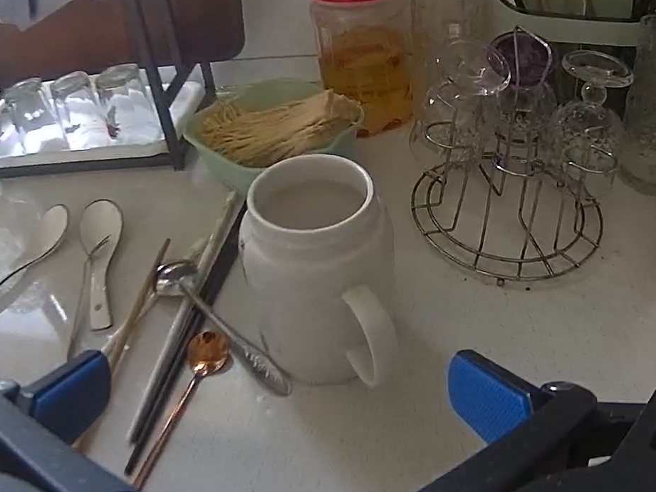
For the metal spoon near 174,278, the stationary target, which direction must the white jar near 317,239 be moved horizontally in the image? left
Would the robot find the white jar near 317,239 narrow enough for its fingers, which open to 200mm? Yes.
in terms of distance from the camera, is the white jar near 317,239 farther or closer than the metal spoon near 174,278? closer
